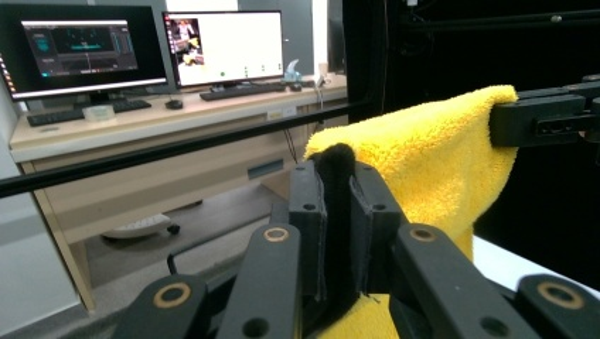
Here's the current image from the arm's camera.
Prompt: how much deeper in the frame is the wooden desk at <140, 127> than the towel at <425, 163>
(Unit: feet) Just the number.
Response: 3.3

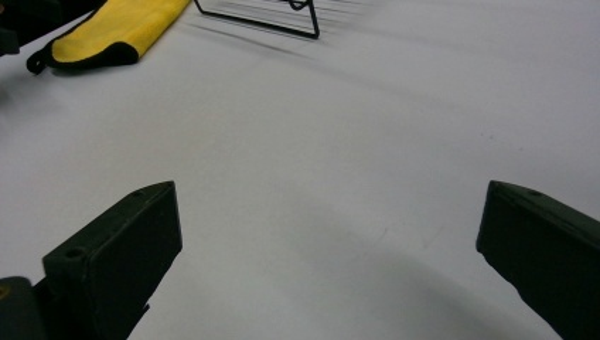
Prompt: how much deeper in the frame is point <423, 46> than point <483, 326>
(Unit: feet) Just the number.
Response: 0.4

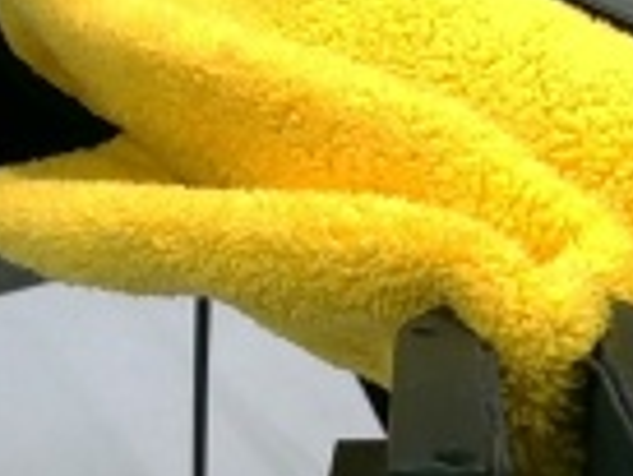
Prompt: how much deeper in the frame is point <127, 321> than the towel at <505, 159>
(Unit: feet) Just the number.
Response: 1.4

